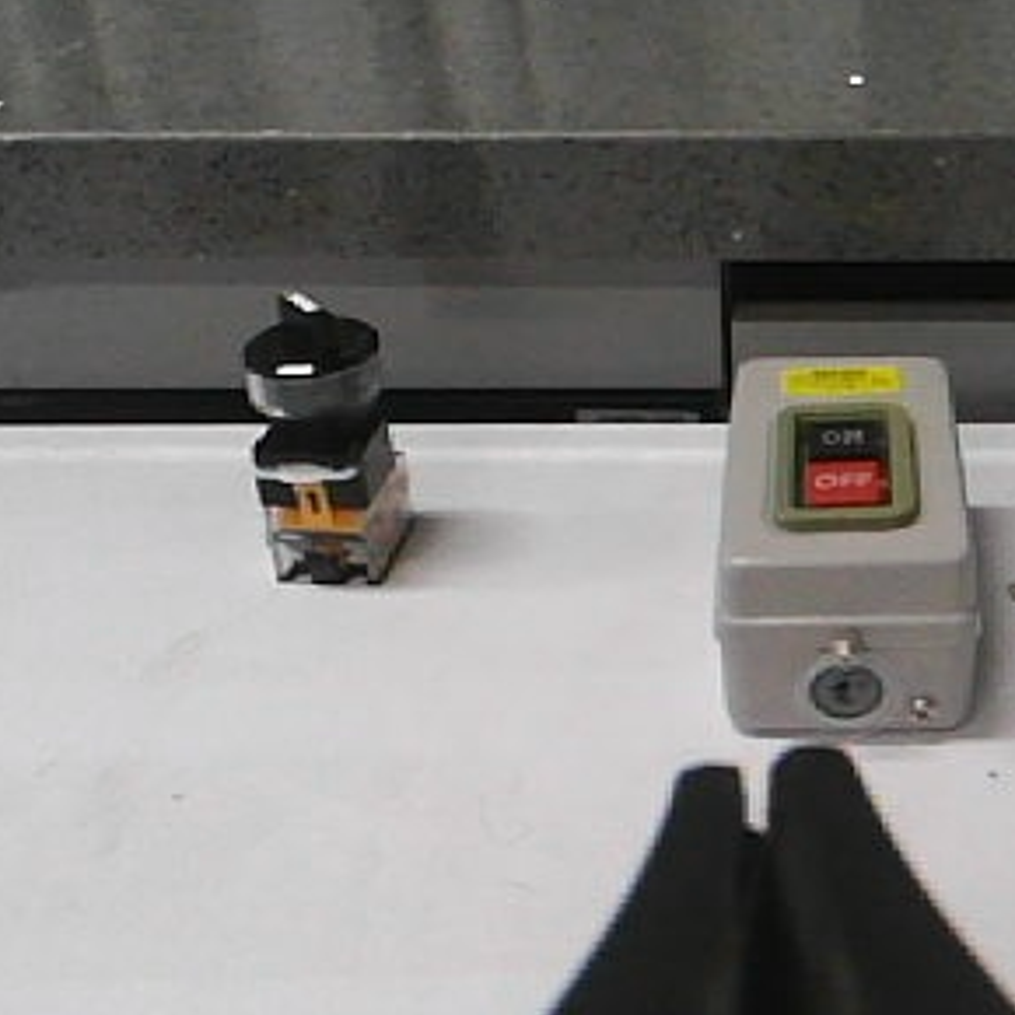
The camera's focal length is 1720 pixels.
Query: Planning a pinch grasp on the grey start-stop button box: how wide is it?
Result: 5.7 cm
